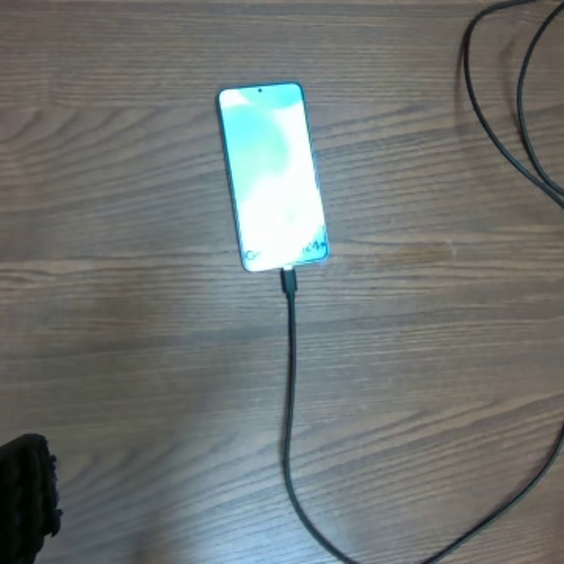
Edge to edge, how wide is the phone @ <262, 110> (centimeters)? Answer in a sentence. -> The real-world width of the phone @ <262, 110> is close to 7.4cm.
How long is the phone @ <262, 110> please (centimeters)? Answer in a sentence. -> Judging from the image, the phone @ <262, 110> is about 15.8cm long.
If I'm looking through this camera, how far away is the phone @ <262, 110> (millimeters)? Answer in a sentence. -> The phone @ <262, 110> lies at roughly 438mm from the camera.
